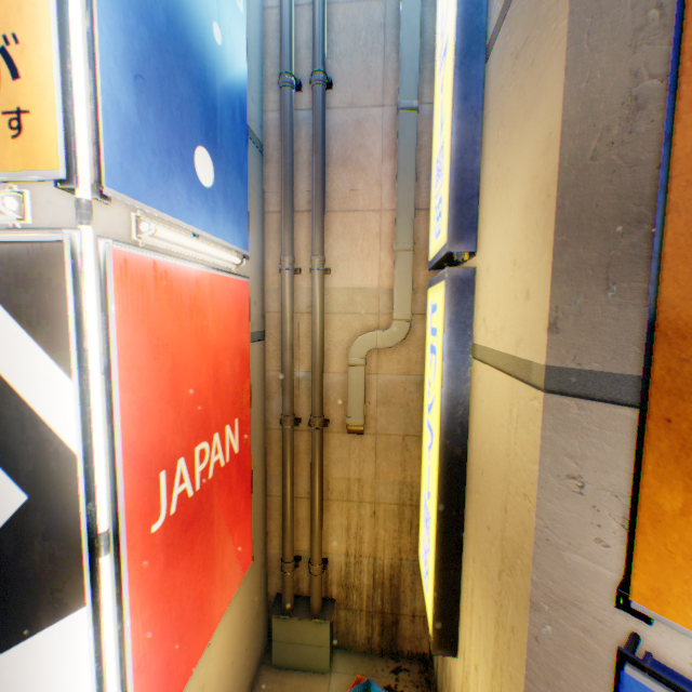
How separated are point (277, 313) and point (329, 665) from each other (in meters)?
6.07

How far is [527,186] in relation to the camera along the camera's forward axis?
7.91ft

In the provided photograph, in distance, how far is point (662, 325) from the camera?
4.99 feet

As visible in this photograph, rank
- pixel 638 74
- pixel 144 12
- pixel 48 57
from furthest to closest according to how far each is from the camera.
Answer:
pixel 144 12
pixel 48 57
pixel 638 74

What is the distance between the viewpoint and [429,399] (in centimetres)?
480

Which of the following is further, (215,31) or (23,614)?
(215,31)

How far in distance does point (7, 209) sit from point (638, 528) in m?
3.86

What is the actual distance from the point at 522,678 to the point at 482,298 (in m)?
2.91

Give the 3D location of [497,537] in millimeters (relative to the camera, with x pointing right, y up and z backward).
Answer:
(1248, -1576, -2842)

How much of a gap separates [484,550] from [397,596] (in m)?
3.90

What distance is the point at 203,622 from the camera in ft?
12.8

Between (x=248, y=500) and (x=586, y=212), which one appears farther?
(x=248, y=500)

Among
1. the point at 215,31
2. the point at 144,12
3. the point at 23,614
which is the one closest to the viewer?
the point at 23,614

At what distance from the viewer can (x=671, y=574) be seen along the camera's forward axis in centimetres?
154

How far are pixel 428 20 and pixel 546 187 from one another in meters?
5.03

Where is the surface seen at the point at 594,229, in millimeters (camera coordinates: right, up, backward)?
(1342, 629, -1871)

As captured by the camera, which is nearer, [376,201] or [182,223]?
[182,223]

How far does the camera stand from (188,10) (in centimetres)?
334

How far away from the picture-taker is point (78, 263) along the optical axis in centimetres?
220

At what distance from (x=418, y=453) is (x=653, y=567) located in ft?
14.3

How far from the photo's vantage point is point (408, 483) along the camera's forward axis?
5.91 metres

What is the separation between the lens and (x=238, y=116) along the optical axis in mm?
4504

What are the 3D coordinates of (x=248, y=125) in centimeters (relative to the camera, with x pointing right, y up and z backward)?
(-139, 312, -490)
